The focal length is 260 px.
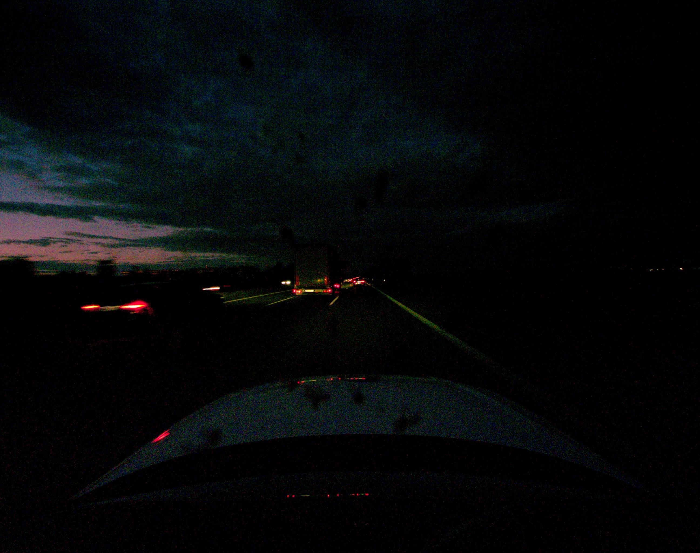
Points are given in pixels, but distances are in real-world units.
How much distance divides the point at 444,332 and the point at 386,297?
12358mm

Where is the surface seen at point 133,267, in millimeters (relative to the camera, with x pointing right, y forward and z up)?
(-33943, 40051, 1113)

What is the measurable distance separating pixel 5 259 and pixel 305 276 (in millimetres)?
31850

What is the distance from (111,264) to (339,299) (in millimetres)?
31885

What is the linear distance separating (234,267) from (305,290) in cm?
6088

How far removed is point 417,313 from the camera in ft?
34.6

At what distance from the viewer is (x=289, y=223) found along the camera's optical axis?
1726 centimetres

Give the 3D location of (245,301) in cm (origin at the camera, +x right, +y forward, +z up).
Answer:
(-748, 1788, -177)

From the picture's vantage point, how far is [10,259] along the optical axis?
25917mm

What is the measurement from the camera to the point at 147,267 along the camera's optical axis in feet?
139

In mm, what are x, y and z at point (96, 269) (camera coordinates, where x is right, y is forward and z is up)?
(-31436, 31888, 715)

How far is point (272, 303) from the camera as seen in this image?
15.6 m

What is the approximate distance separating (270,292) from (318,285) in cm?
1221

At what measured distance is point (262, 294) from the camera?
83.4 ft

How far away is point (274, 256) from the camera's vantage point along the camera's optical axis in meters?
17.5

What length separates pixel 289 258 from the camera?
17406mm

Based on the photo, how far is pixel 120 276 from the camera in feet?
124
